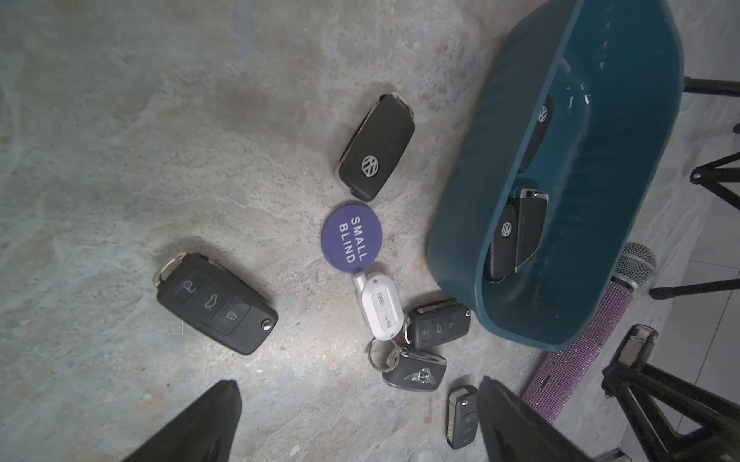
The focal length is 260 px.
**Question:** Could you estimate how far the purple disc at (352, 239) is from the camera (centimetres)? Just the number.
**Answer:** 18

**Question:** How far is it from the fingertips to the winged-badge fob at (417, 369) (centimetres)? Just the number.
**Answer:** 14

**Question:** Is the white tag at (380, 309) right of the gripper or left of it?
**Answer:** right

**Question:** distance left right from fingers to the black flip fob at (216, 298) (centimetres)? Just the number. Count right as positive.
**Answer:** -8

**Question:** Teleop check — nudging the hand 8 cm forward, would it still be short of the black flip fob at (216, 298)? Reply YES or NO.
**Answer:** NO

**Question:** How far away from the viewer does the white tag at (380, 309) sit (centimetres)? Just the number.
**Answer:** 20

